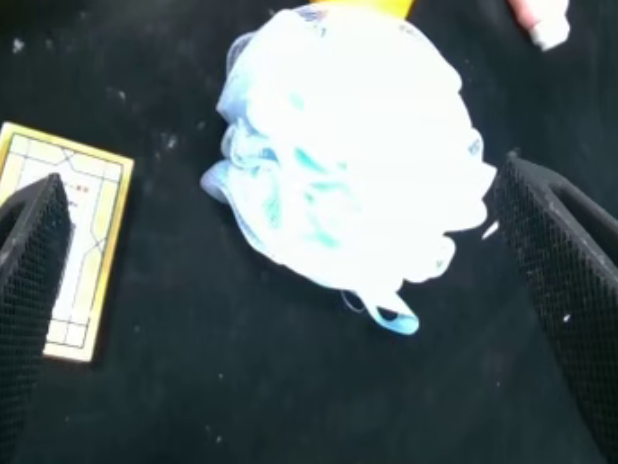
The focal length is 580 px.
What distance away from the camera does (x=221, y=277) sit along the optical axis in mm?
306

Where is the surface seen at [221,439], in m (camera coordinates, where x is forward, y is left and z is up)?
(0.285, 0.043, -0.101)

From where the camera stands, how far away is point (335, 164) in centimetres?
25.5

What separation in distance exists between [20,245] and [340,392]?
26.0 centimetres

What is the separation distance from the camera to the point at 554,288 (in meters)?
0.110

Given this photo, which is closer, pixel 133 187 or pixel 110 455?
pixel 110 455

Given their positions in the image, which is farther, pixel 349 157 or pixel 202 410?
pixel 202 410

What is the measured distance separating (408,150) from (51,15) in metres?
0.196

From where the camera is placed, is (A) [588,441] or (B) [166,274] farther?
(A) [588,441]

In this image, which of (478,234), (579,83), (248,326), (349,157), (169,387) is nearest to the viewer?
(349,157)

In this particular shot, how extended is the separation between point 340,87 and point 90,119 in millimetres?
129

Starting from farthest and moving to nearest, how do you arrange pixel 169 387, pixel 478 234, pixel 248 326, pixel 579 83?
pixel 579 83, pixel 478 234, pixel 248 326, pixel 169 387

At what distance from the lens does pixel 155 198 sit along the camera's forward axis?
0.296m

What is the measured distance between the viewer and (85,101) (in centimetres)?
28.6

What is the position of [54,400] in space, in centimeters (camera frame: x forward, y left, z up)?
(24.9, 11.3, -7.5)

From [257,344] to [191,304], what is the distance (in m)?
0.042

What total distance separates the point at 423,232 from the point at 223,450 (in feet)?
0.468

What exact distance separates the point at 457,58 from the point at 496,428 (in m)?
0.260

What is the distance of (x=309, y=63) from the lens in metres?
0.262

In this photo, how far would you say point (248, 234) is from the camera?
0.924 ft

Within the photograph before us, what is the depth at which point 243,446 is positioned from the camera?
0.952 feet

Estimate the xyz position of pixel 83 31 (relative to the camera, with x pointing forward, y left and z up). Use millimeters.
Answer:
(293, 121, 107)

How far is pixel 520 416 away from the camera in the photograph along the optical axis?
39.1cm
